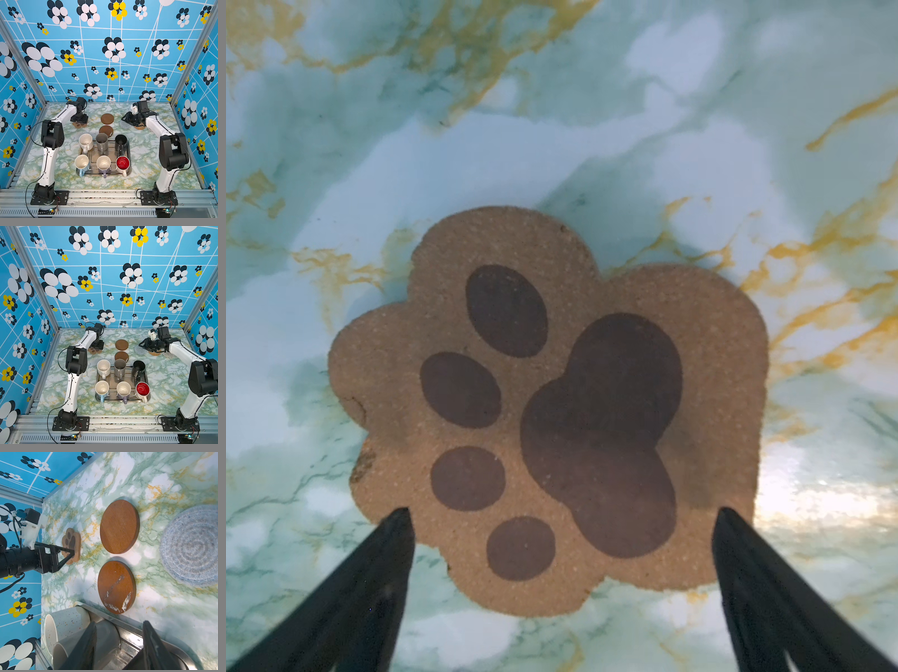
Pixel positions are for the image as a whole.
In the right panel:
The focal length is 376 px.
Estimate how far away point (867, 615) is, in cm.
11.0
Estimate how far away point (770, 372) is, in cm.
9.9
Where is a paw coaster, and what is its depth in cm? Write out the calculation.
Pixel: (552, 407)
Edge pixels: (331, 348), (755, 492)
Apparent size = √((755 - 331)² + (492 - 348)²) = 448 px
Actual size ≈ 12.4 cm
Distance from the camera = focal length × actual size / apparent size = 376 × 12.4 / 448 = 10.4 cm
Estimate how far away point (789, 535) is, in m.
0.109
